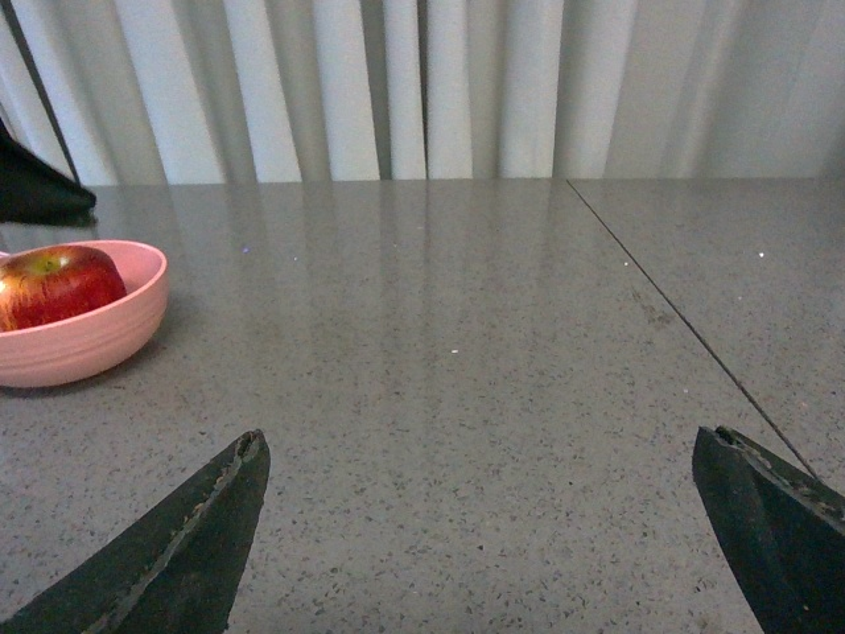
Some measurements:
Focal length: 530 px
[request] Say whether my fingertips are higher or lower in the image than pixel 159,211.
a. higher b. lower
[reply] b.
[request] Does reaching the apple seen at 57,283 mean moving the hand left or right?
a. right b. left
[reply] b.
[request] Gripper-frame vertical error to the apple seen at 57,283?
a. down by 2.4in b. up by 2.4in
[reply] a.
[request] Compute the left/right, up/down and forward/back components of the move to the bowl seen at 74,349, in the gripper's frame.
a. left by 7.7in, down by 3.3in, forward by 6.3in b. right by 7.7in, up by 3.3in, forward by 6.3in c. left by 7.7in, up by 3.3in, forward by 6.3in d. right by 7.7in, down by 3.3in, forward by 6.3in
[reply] a.
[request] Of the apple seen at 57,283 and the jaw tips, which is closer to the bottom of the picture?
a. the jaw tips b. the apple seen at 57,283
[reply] a.
